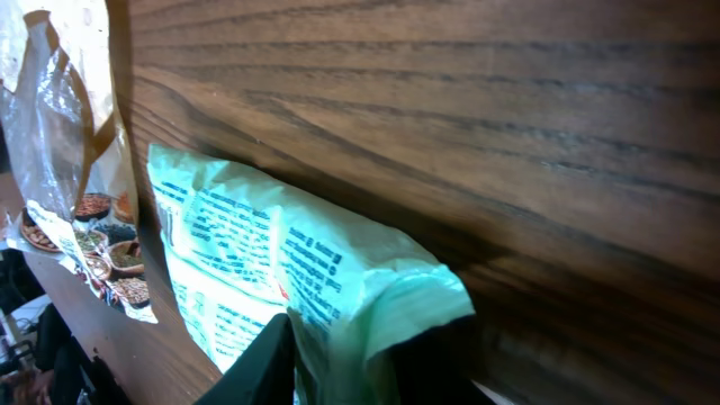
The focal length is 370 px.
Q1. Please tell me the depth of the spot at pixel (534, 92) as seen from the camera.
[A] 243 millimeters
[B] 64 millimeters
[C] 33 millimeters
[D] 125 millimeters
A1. B

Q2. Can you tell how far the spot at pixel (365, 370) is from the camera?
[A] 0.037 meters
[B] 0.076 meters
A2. B

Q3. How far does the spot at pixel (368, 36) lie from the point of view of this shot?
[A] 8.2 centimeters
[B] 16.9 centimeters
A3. A

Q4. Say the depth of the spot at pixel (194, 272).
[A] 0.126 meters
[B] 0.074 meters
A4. A

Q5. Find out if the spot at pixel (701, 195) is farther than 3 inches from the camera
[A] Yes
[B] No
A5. B

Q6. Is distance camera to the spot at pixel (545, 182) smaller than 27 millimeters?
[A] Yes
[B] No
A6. B

